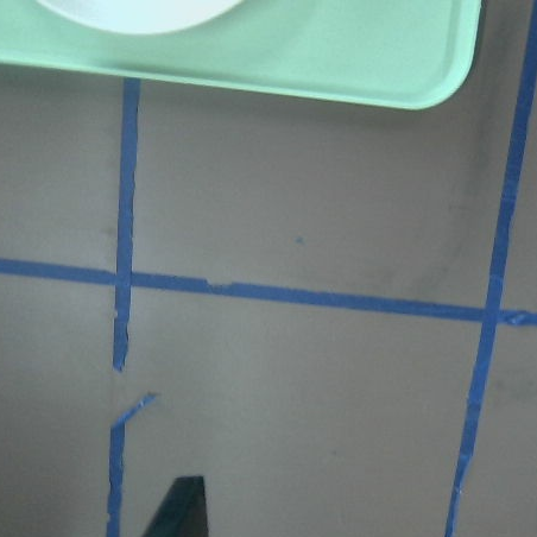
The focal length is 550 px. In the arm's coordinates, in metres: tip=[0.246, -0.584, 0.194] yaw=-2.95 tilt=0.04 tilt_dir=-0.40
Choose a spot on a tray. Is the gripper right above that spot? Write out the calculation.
Tray: pixel (402, 54)
Where the gripper would land: (359, 346)
Offset right in the image ≈ 0.029 m
Offset up in the image ≈ 0.183 m
Image right, in the arm's axes = (cos(yaw), sin(yaw)) = (cos(-2.95), sin(-2.95)) = (-0.982, -0.190)
Image up, in the arm's axes = (-sin(yaw), cos(yaw)) = (0.190, -0.982)
Move = offset right · image right + offset up · image up = 0.029 · (-0.982, -0.190) + 0.183 · (0.190, -0.982) = (0.006, -0.185) m
Goal = tip + move = (0.246, -0.584) + (0.006, -0.185) = (0.252, -0.769) m
Length of the move = √(0.006² + (-0.185)²) = 0.185 m
Lined up (within 0.02 m)? 0.185 ≥ 0.02, so no
